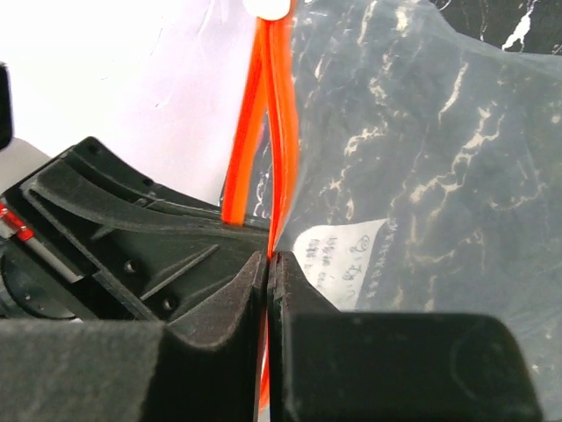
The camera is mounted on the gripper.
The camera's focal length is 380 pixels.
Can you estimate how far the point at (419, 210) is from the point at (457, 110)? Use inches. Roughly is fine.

4

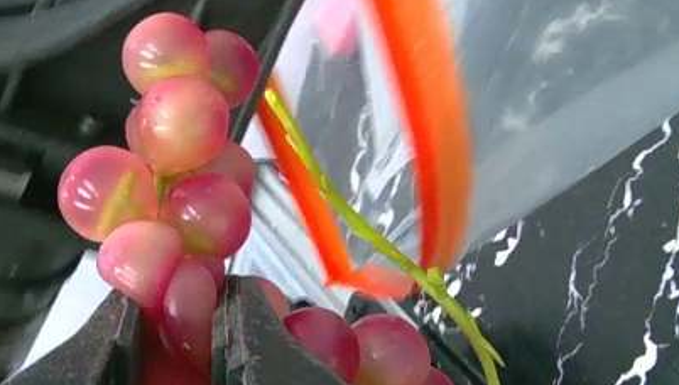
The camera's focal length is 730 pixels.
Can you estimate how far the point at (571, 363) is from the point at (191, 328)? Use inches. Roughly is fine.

14

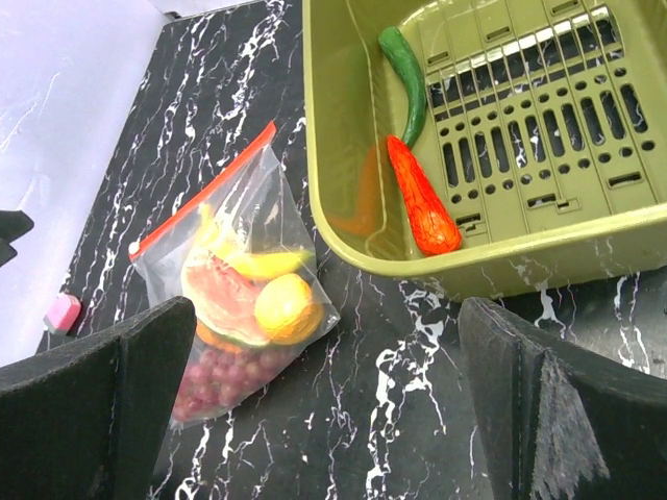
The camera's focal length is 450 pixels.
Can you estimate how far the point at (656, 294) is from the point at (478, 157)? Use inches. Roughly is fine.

7

